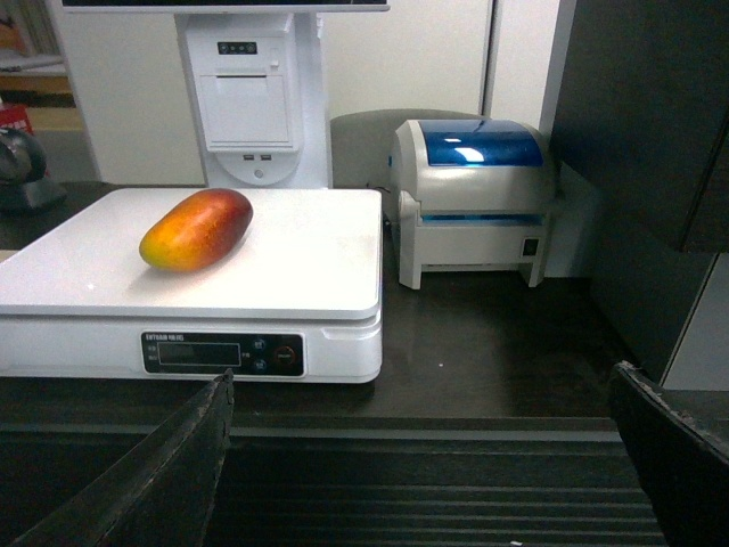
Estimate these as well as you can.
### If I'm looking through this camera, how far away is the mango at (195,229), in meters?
~0.385 meters

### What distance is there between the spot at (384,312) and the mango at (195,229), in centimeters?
~22.1 centimeters

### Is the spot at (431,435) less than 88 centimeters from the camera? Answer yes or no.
yes

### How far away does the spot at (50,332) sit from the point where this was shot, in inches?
~14.6 inches

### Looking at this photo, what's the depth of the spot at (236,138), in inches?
~24.0 inches

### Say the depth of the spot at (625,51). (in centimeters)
~34.4 centimeters

